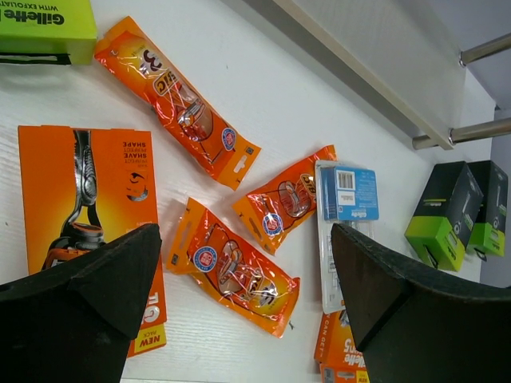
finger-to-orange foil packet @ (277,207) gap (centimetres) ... 22
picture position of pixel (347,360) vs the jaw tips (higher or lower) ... lower
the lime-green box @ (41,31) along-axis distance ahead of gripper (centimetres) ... 15
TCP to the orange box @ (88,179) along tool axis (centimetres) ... 9
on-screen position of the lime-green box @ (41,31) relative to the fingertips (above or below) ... above
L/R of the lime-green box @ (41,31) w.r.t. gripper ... left
